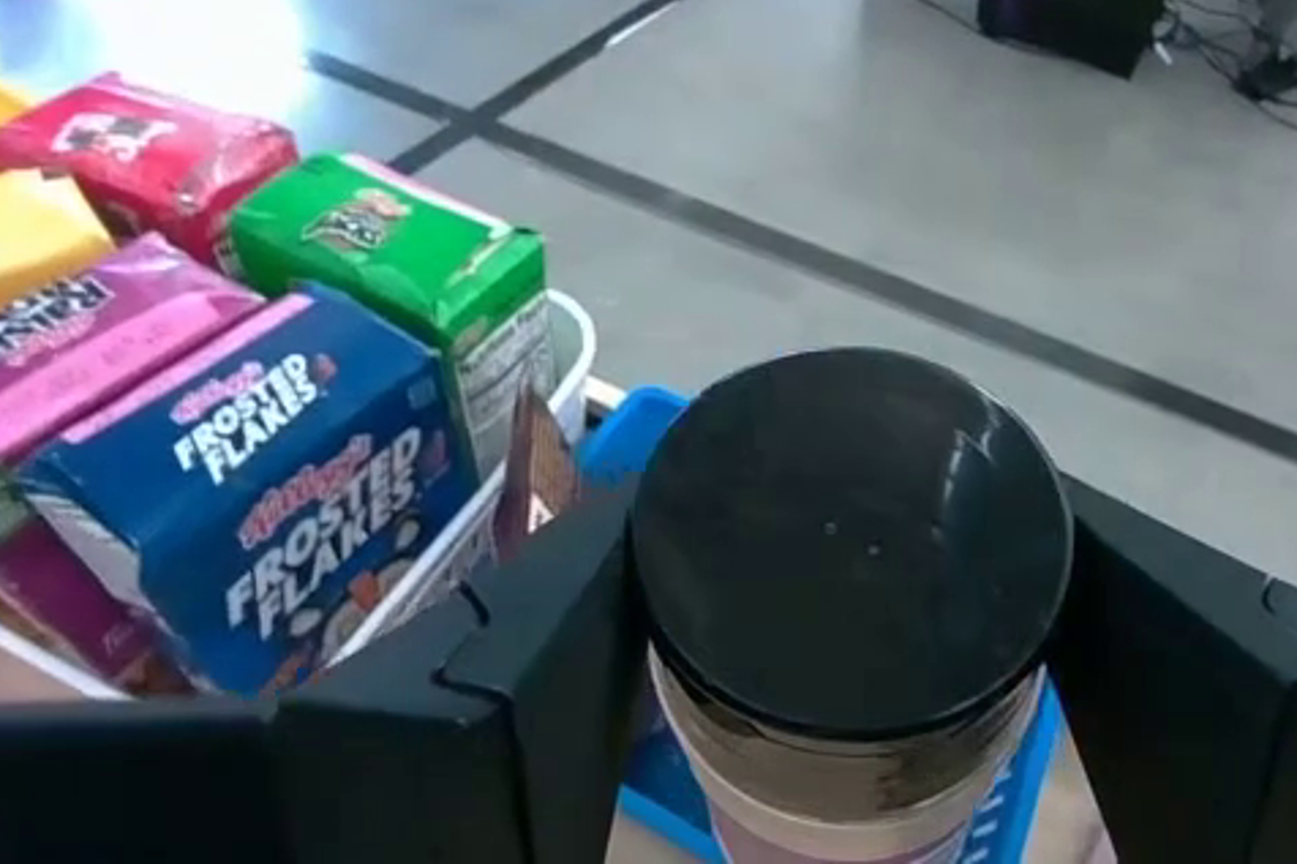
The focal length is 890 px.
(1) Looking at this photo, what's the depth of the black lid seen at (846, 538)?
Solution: I'd estimate 8.6 cm.
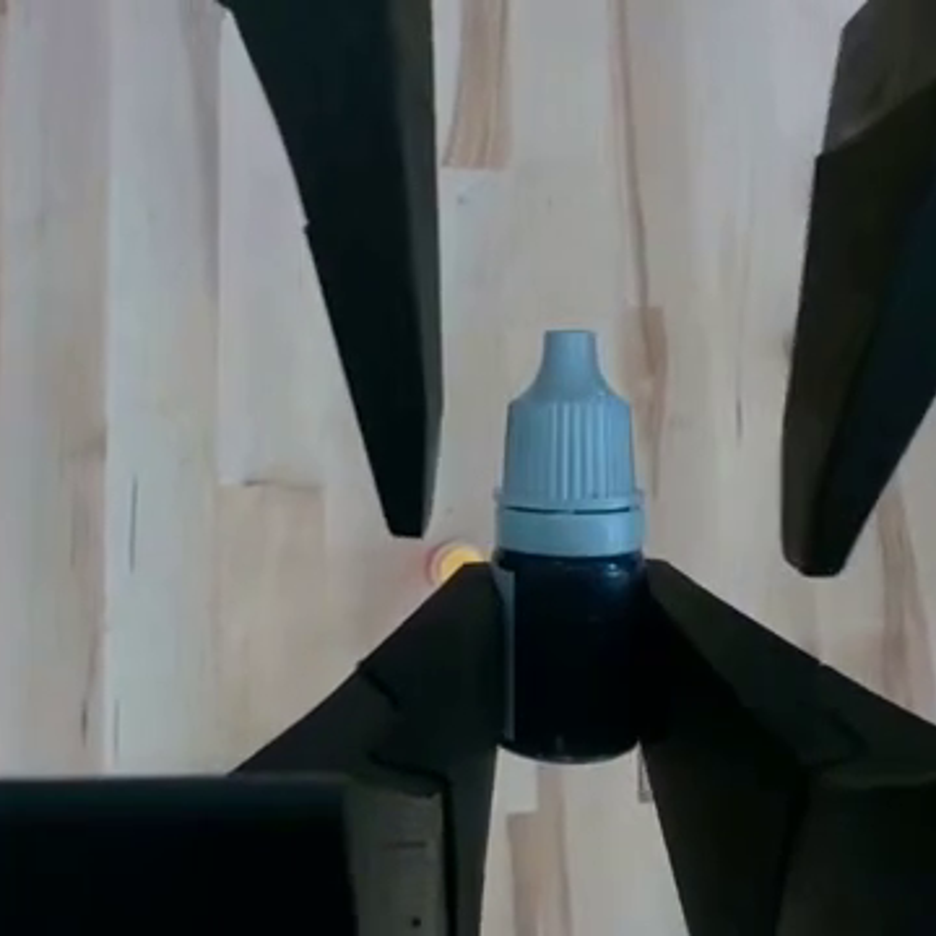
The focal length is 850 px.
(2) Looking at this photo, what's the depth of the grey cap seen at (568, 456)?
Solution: I'd estimate 9.3 cm.
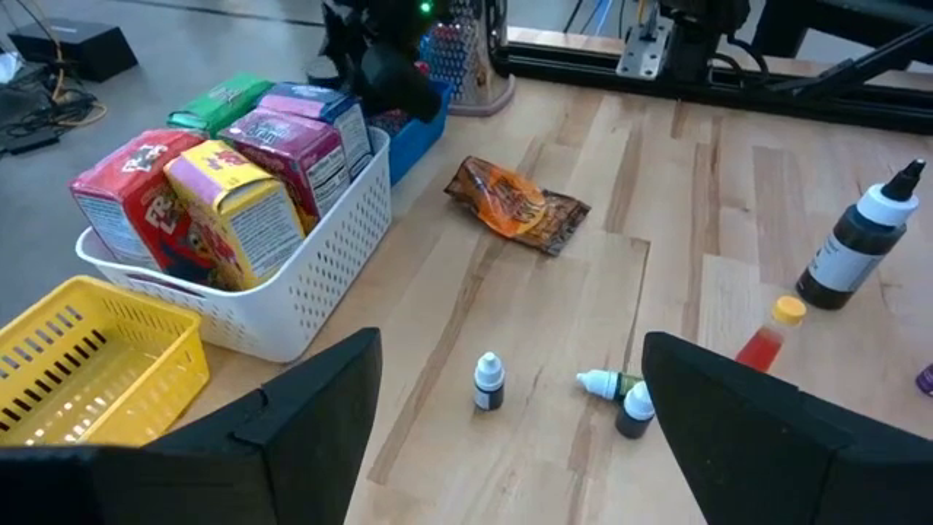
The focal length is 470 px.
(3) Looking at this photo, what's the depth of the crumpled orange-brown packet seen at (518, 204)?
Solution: I'd estimate 43.0 cm.
